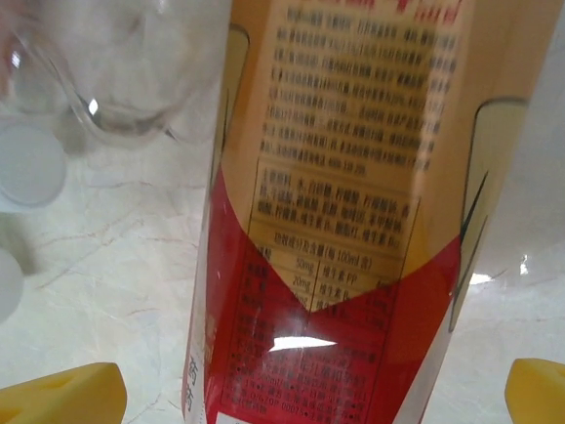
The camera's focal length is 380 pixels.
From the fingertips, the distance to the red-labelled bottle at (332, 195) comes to 48 millimetres.
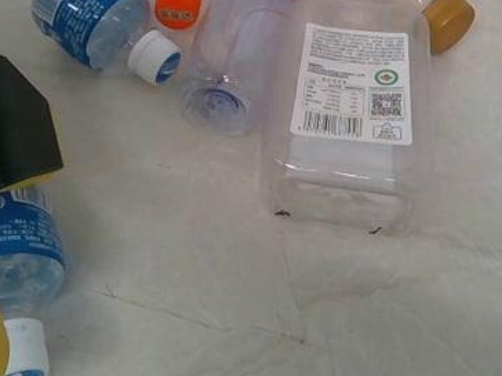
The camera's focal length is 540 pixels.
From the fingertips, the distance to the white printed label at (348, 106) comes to 199 millimetres.
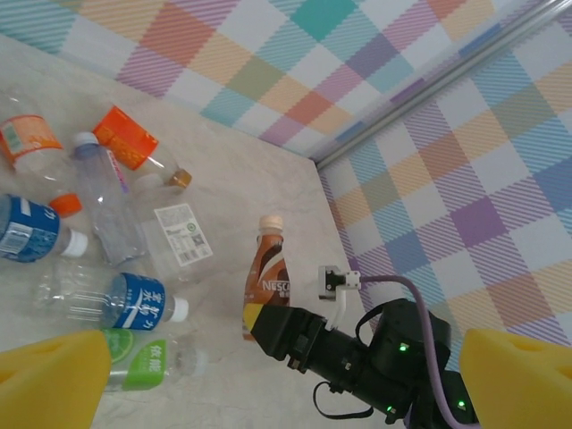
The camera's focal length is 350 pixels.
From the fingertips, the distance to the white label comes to 402 millimetres.
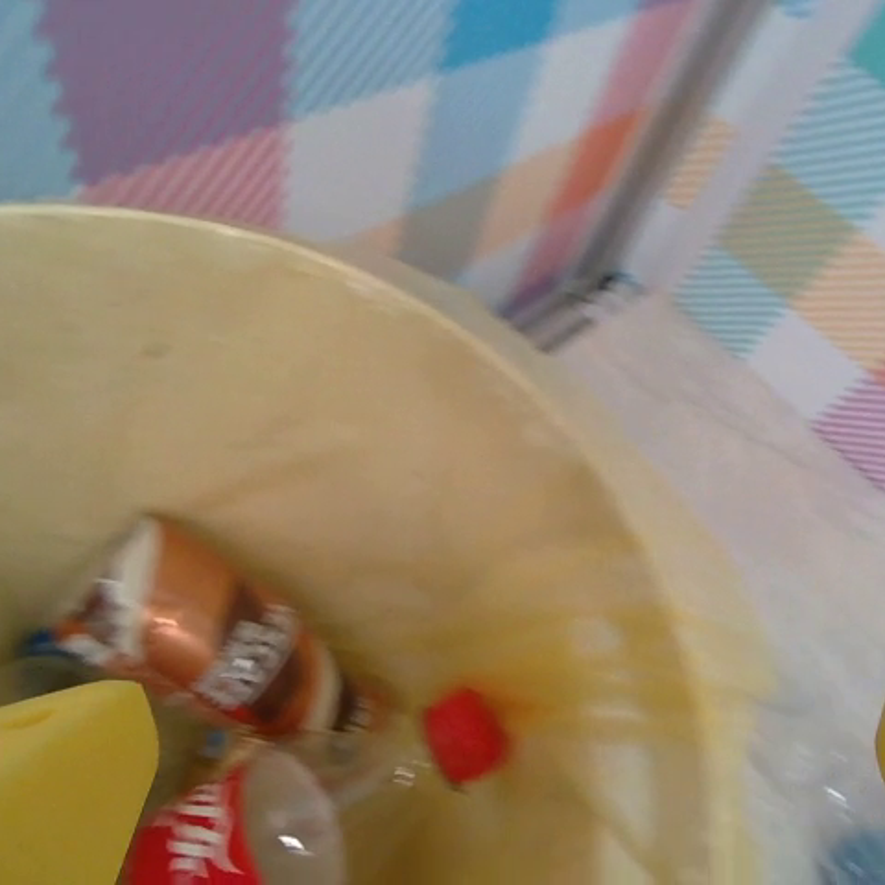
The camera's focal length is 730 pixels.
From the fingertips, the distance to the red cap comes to 166 millimetres.
